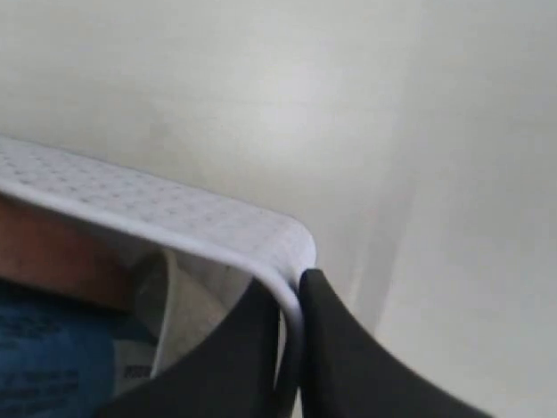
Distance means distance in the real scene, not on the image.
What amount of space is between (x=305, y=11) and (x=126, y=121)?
8.8 cm

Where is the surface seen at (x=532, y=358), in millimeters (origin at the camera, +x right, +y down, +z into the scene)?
(95, 56, 168)

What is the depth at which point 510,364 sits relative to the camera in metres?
0.171

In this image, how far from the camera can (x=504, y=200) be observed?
16.1 cm

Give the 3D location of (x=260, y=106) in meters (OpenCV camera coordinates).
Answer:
(-0.007, -0.041, 0.174)

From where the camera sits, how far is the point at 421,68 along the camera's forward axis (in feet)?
0.521

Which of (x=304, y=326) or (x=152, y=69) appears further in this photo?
(x=152, y=69)

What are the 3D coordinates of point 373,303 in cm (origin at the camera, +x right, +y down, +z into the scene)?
(3.8, 3.8, 17.8)

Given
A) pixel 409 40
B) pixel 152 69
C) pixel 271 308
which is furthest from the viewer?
pixel 152 69

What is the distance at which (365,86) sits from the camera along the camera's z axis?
16.4 cm

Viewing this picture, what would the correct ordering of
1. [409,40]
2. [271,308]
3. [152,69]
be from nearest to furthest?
[271,308], [409,40], [152,69]

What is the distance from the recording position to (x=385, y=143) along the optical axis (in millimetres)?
166

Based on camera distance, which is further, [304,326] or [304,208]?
[304,208]

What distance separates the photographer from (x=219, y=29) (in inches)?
6.81

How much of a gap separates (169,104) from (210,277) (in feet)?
0.242

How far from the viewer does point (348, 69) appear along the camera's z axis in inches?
6.48

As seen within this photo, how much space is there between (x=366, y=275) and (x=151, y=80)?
0.394ft

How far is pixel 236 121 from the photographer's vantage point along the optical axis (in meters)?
0.178

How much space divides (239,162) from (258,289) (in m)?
0.087

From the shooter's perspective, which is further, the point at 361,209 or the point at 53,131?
the point at 53,131

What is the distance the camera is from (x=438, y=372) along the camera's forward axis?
177 mm

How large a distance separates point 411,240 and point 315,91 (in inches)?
2.69

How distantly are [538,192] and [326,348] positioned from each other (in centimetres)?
11.9
